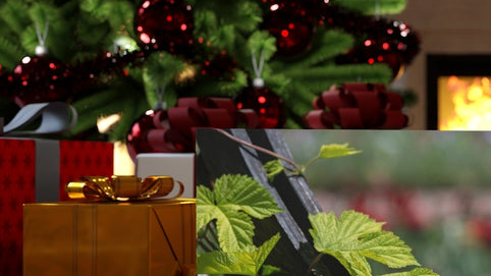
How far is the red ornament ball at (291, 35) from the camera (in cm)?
261.5
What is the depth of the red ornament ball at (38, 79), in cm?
238.3
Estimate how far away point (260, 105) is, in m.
2.568
